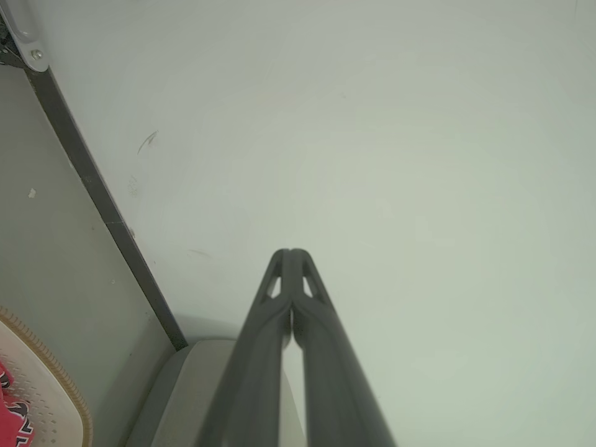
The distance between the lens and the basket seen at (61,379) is 36.1 centimeters.
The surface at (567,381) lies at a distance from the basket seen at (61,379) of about 113.1 centimeters.
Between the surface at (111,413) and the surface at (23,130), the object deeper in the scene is the surface at (111,413).
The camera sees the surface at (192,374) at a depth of 69.3 centimeters.
